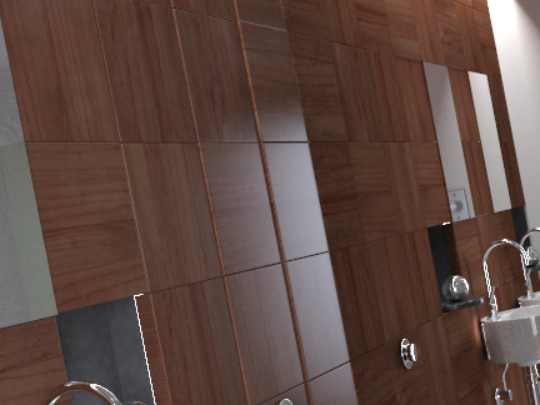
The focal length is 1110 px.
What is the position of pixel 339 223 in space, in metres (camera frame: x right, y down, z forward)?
(0.20, 0.06, 3.13)

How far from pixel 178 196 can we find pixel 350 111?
781 millimetres

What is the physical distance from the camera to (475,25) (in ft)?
9.61

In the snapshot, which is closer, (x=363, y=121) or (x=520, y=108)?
(x=520, y=108)

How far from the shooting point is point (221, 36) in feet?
9.24

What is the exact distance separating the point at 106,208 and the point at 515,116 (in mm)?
1192

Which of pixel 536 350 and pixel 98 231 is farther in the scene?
pixel 536 350

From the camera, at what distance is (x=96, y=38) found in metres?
2.33

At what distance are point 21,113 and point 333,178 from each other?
1240mm

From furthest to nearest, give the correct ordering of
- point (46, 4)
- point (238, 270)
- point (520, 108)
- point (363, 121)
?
point (363, 121) > point (520, 108) > point (238, 270) > point (46, 4)

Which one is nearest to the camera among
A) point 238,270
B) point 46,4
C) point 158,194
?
point 46,4

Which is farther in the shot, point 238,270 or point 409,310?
point 409,310

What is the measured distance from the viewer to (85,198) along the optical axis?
86.2 inches

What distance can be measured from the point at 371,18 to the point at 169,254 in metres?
1.02

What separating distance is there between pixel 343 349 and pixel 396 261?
0.29 metres

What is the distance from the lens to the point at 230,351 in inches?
101

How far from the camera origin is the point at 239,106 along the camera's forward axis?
283 centimetres

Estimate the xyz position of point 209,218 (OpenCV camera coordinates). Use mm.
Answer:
(-139, 37, 2598)

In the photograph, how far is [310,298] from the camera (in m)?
2.98

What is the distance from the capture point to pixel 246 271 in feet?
8.86

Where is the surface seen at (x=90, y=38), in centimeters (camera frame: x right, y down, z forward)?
(-36, -33, 231)

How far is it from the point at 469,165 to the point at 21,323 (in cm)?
143

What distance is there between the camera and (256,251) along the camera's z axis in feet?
9.08
